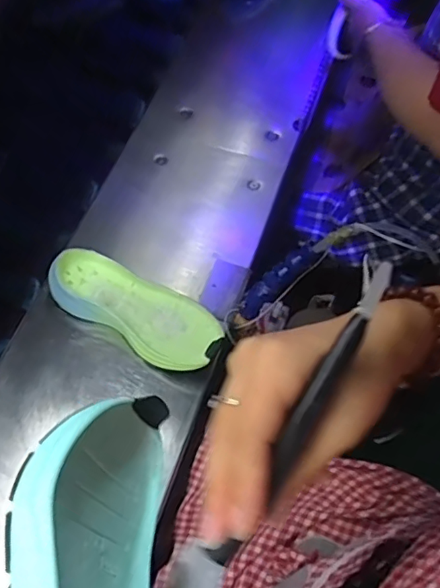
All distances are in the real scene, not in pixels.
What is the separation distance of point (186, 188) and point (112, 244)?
15.4 cm

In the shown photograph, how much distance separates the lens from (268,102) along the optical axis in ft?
2.991

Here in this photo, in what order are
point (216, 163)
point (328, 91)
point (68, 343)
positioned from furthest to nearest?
point (328, 91), point (216, 163), point (68, 343)

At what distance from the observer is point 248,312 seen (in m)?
0.633

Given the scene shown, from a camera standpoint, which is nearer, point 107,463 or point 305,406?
point 305,406

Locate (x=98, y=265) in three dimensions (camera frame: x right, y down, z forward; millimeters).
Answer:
(-149, -34, 646)

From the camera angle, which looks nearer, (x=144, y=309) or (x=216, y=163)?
(x=144, y=309)

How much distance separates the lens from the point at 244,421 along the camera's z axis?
217 millimetres

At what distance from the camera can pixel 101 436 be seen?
0.262 m

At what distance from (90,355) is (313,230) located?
20.53 inches

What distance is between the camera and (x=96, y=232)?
0.698m

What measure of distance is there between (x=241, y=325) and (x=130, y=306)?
0.452 ft

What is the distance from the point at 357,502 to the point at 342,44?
70.6 centimetres

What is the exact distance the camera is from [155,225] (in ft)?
2.411

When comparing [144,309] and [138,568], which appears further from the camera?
[144,309]

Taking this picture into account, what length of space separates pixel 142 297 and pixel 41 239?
8.96 inches

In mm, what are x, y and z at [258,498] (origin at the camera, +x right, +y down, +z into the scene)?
(16, 83, 211)

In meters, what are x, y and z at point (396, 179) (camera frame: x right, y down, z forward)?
(0.275, -0.177, 0.895)

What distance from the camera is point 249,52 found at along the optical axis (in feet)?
3.227

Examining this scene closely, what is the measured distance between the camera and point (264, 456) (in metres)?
0.212

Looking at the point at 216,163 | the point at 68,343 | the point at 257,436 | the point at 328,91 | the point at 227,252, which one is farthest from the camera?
the point at 328,91

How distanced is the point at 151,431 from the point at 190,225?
1.562ft

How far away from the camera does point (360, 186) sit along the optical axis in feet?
3.068
